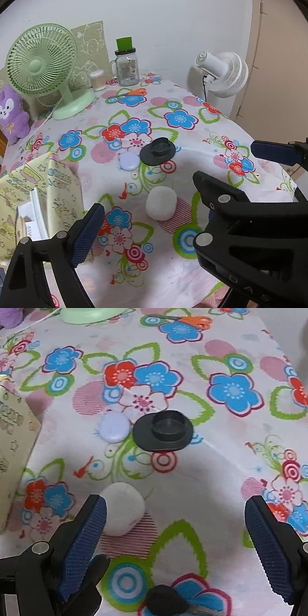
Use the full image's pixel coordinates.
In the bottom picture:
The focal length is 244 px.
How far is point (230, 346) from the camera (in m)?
0.389
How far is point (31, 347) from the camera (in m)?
0.396
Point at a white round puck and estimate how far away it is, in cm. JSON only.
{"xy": [123, 514], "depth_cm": 21.5}
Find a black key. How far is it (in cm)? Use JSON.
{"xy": [165, 600], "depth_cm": 18.0}
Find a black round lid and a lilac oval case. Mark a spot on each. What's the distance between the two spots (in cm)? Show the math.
Black round lid: pixel (163, 429), depth ≈ 27.5 cm
Lilac oval case: pixel (114, 427), depth ≈ 28.1 cm
Gap across the image ≈ 5.9 cm
Depth gap = 28.1 − 27.5 = 0.6 cm
Total distance = √(gap across the image² + depth gap²) = √(5.9² + 0.6²) = 5.9 cm
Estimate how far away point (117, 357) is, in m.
0.368
